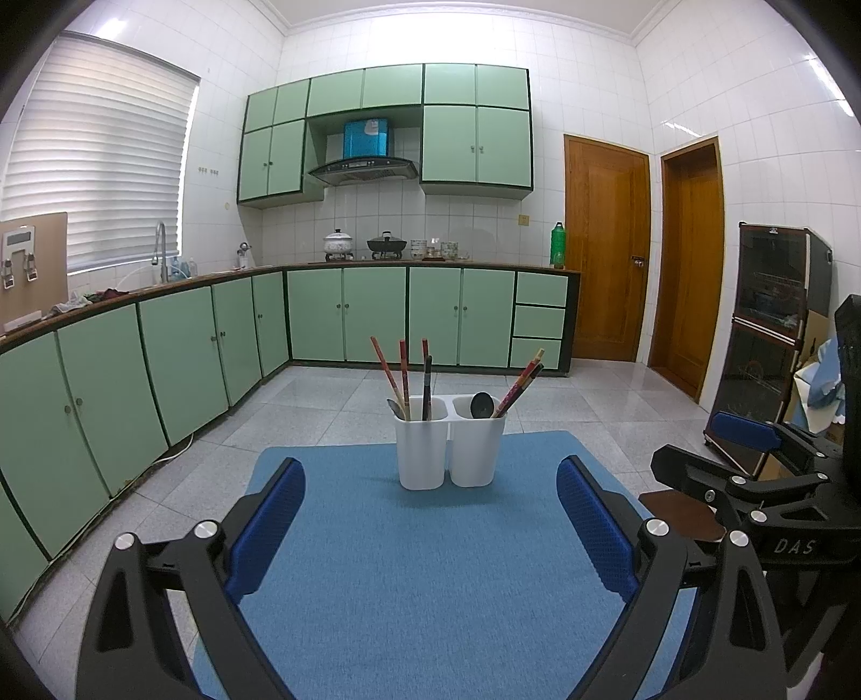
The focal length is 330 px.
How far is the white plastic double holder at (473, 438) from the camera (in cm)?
43.8
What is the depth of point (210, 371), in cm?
143.4
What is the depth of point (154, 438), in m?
1.045
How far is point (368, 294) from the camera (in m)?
2.209
